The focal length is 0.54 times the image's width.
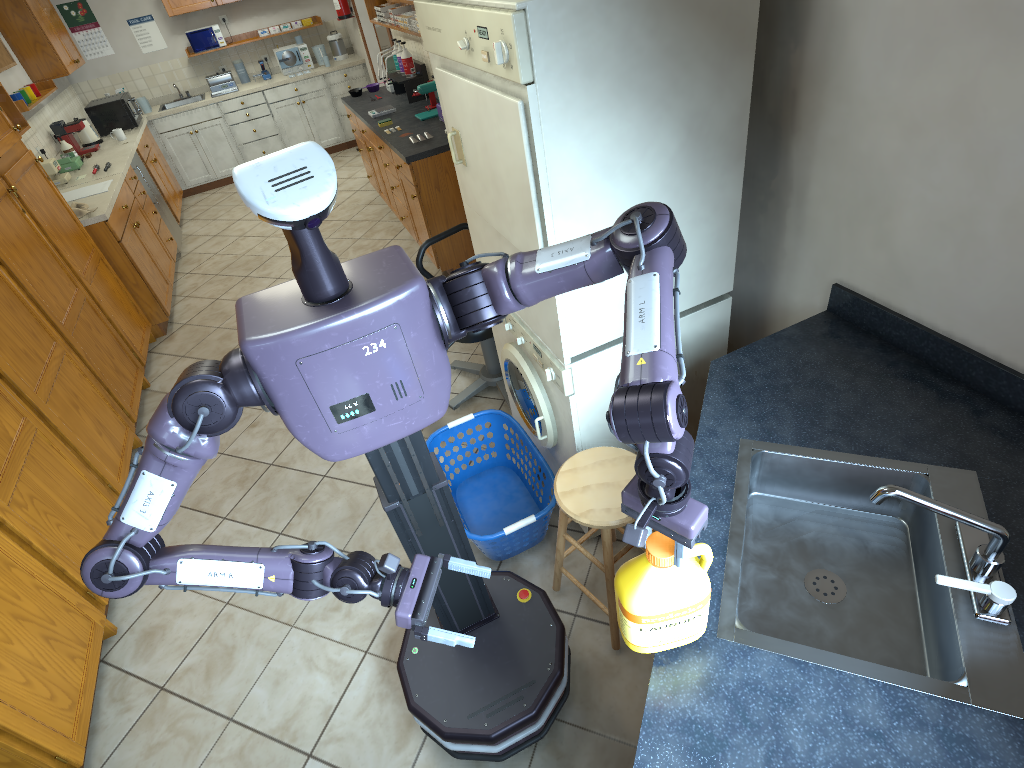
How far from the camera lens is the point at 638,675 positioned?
183.1 cm

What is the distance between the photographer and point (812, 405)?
1.38m

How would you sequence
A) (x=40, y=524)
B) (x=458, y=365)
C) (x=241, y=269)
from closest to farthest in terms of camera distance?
(x=40, y=524)
(x=458, y=365)
(x=241, y=269)

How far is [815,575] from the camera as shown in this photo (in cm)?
121.2

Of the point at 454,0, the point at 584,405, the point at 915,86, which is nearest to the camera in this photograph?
the point at 915,86

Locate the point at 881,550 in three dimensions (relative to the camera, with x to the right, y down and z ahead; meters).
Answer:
(0.800, 0.360, 1.231)

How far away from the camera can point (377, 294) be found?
85.0 centimetres

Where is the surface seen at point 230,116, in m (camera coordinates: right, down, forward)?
(-3.131, -2.975, 6.327)

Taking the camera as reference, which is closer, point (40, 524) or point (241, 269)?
point (40, 524)

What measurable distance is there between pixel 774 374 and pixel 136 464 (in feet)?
4.63

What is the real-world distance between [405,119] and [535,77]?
10.873 feet

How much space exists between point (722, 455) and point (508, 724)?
0.94m

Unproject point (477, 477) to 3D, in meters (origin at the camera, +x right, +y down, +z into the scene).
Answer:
(-0.157, 0.426, 2.589)

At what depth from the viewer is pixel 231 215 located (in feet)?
19.36

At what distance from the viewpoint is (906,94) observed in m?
1.24

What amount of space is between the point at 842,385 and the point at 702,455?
1.392 feet

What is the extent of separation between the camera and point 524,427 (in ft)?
8.28

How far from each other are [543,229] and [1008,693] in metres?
1.22

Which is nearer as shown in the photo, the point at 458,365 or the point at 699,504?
the point at 699,504

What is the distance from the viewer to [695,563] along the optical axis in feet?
2.95

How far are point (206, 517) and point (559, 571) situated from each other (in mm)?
1748

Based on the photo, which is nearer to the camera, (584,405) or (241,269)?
(584,405)

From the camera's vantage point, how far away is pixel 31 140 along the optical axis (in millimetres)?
4528
